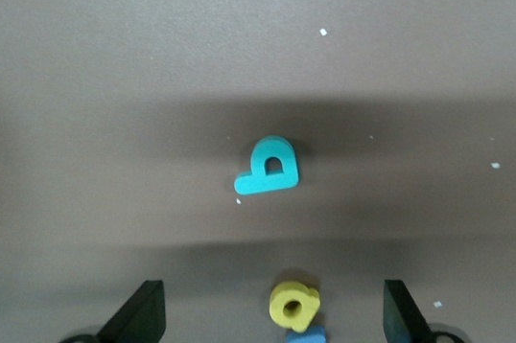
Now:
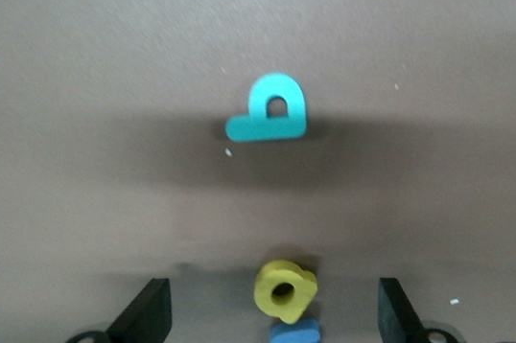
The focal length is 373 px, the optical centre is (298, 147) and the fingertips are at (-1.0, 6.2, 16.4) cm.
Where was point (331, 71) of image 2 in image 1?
[316, 131]
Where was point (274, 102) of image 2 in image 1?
[271, 162]
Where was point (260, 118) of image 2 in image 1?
[261, 176]
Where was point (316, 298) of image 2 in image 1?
[319, 309]
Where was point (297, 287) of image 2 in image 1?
[303, 303]
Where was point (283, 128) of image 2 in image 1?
[280, 182]
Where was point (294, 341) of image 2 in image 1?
out of view
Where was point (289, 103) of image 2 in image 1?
[283, 162]
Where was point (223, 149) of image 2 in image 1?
[234, 199]
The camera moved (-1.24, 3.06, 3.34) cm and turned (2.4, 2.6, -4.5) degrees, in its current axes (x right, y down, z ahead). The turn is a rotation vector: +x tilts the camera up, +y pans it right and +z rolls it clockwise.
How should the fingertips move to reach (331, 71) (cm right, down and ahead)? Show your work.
Match in image 1: (316, 131)
Lens distortion: small
Corrected for the turn = (316, 131) rotated by (-2.4, -2.6, 4.5) degrees = (300, 147)
Parallax in y = 147 - 71 = 76 px
Pixels from centre = 147 - 147 = 0 px
Depth = (focal length · move down - pixels from centre · move ahead) / parallax = (373 · 3.06 - 0 · 3.34) / 76 = (1141.38 - 0) / 76 = 1141.38 / 76 = 15.0 cm
Right of the camera = (x - centre x) · depth / focal length = (331 - 298) · 15.0 / 373 = 1.3 cm
Down from the camera = (y - centre y) · depth / focal length = (71 - 147) · 15.0 / 373 = -3.1 cm
From the fingertips = (right, down, depth) - fingertips = (1.3, -3.1, 15.0) - (-1.0, 6.2, 16.4) = (2.3, -9.3, -1.4) cm
Between the fingers? no
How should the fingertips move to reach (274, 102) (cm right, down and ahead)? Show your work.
Match in image 1: (271, 162)
Lens distortion: small
Corrected for the turn = (271, 162) rotated by (-2.4, -2.6, 4.5) degrees = (252, 175)
Parallax in y = 175 - 102 = 73 px
Pixels from centre = 175 - 147 = 28 px
Depth = (focal length · move down - pixels from centre · move ahead) / parallax = (373 · 3.06 - 28 · 3.34) / 73 = (1141.38 - 93.52) / 73 = 1047.86 / 73 = 14.4 cm
Right of the camera = (x - centre x) · depth / focal length = (274 - 298) · 14.4 / 373 = -0.9 cm
Down from the camera = (y - centre y) · depth / focal length = (102 - 147) · 14.4 / 373 = -1.7 cm
From the fingertips = (right, down, depth) - fingertips = (-0.9, -1.7, 14.4) - (-1.0, 6.2, 16.4) = (0.1, -7.9, -2.0) cm
Between the fingers? no
